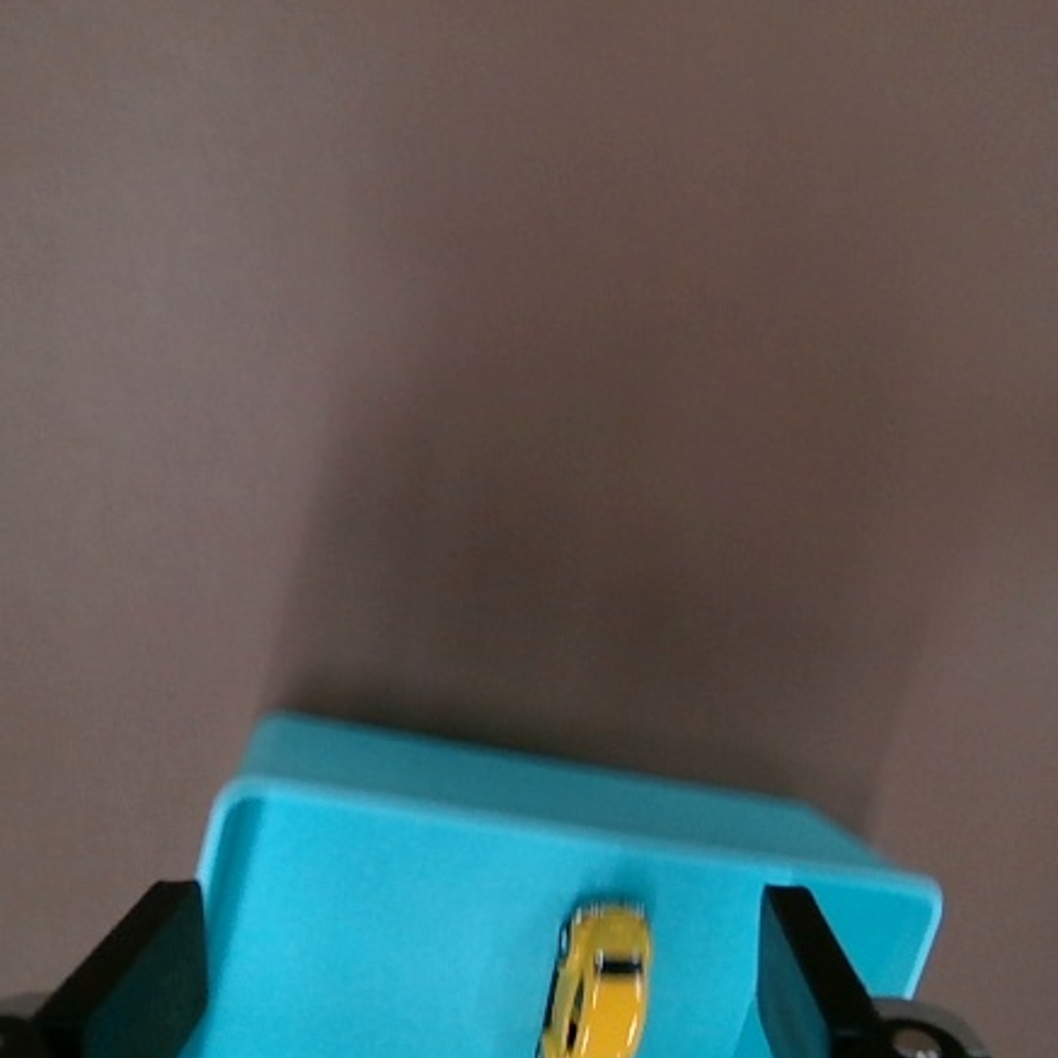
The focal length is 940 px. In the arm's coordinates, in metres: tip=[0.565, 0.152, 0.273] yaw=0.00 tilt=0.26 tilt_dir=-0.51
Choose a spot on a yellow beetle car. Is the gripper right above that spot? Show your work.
Yellow beetle car: at (599, 991)
Spot straight below the gripper: (383, 561)
Error right in the image ≈ 0.089 m
Error up in the image ≈ -0.211 m
Image right, in the arm's axes = (cos(yaw), sin(yaw)) = (cos(0.00), sin(0.00)) = (1.000, 0.000)
Image up, in the arm's axes = (-sin(yaw), cos(yaw)) = (0.000, 1.000)
Move = error right × image right + error up × image up = 0.089 × (1.000, 0.000) + (-0.211) × (0.000, 1.000) = (0.089, -0.211) m
Goal = tip + move = (0.565, 0.152) + (0.089, -0.211) = (0.654, -0.059) m
Length of the move = √(0.089² + (-0.211)²) = 0.229 m
Lined up (within 0.02 m)? 0.229 ≥ 0.02, so no
